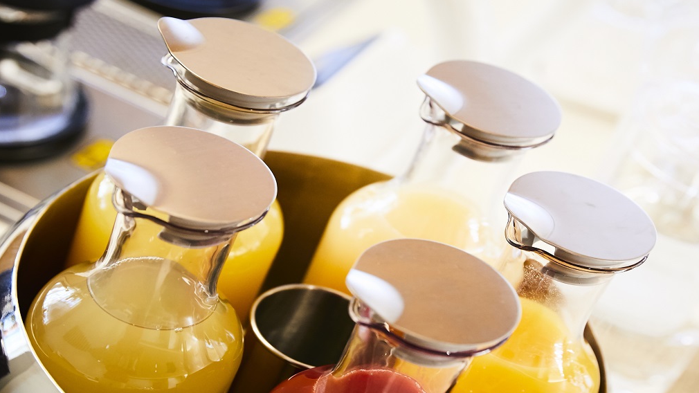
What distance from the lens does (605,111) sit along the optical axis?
0.99 metres

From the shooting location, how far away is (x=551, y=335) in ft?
1.02

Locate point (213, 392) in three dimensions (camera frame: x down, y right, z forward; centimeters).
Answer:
(7, -5, 29)

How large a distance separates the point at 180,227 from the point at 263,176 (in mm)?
32

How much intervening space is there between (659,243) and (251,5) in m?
0.55

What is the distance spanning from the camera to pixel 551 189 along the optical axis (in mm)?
299

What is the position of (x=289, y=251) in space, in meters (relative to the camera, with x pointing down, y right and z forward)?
(0.03, -0.03, 0.42)

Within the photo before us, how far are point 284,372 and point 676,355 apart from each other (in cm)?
46

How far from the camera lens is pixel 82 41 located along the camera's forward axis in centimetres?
88

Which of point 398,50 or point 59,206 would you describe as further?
point 398,50

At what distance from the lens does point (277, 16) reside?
101 centimetres

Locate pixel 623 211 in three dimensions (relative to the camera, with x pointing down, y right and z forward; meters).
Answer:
(0.01, 0.09, 0.30)

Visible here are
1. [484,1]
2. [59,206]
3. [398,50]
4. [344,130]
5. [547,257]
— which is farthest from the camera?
[398,50]

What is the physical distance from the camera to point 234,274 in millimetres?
341

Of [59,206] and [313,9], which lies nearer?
[59,206]

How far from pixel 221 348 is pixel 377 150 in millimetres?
526

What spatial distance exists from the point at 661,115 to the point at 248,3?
0.49 meters

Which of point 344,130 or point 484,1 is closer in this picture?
point 484,1

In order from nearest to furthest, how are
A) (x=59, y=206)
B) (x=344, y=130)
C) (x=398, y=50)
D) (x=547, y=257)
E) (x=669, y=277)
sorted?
1. (x=547, y=257)
2. (x=59, y=206)
3. (x=669, y=277)
4. (x=344, y=130)
5. (x=398, y=50)

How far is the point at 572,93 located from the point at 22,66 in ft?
1.96

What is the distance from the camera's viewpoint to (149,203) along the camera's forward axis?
9.3 inches

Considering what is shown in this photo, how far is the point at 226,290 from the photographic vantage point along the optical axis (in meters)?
0.34

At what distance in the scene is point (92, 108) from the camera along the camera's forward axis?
0.78 m
